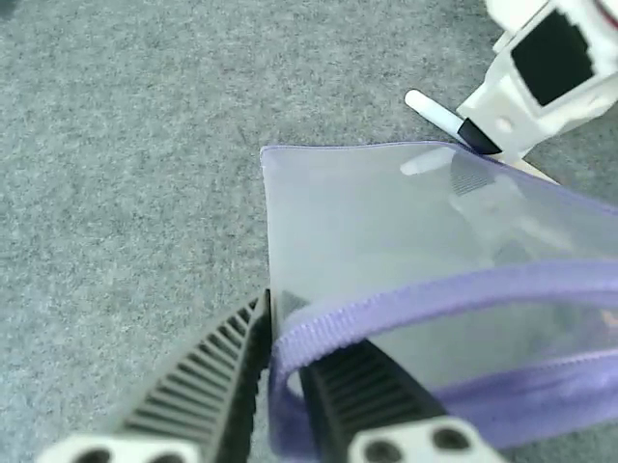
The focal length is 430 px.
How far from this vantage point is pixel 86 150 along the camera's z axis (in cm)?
31.1

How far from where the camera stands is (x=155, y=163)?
0.304 m

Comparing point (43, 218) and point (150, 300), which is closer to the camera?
point (150, 300)

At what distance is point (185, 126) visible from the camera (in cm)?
31.0

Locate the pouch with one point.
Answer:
[386, 222]

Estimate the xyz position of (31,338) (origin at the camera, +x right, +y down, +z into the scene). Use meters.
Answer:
(-0.175, 0.067, 0.278)

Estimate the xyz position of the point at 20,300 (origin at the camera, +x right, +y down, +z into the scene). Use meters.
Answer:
(-0.187, 0.045, 0.285)

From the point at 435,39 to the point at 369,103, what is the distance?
0.069m

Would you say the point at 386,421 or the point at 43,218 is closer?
the point at 386,421

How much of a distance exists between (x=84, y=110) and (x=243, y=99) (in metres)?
0.118

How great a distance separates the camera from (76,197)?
11.88 inches

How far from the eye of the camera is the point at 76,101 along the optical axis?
0.323 meters

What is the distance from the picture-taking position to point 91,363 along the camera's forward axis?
27.1 centimetres

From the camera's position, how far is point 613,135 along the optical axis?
28.4 centimetres

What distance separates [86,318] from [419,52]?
0.288 metres

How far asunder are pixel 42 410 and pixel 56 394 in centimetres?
1.2

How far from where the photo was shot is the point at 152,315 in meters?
0.276

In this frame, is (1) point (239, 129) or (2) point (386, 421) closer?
(2) point (386, 421)
